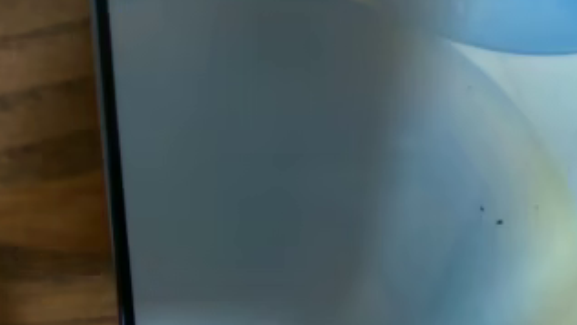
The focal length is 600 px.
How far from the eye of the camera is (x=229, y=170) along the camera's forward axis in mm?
76

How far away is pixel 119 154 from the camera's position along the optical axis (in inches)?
3.01

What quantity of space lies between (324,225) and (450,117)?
0.021 metres

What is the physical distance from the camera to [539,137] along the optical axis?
7.5 centimetres

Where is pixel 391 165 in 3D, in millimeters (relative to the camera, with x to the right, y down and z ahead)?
(13, 0, 76)

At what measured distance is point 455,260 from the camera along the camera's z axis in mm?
79

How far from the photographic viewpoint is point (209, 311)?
81 millimetres

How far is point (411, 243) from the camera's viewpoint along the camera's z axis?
7.9 cm

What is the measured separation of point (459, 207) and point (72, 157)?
0.053 m

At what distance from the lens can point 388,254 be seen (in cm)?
7.9

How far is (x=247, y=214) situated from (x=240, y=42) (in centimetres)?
2.1

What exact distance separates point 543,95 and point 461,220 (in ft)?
0.062

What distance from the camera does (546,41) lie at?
7.2cm

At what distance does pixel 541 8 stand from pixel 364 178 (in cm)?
3.0

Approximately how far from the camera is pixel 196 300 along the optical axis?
0.081m

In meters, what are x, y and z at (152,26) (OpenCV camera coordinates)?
(-0.016, -0.016, 0.072)

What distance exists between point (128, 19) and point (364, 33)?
27 millimetres

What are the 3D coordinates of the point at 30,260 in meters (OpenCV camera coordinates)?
(-0.037, 0.014, 0.088)
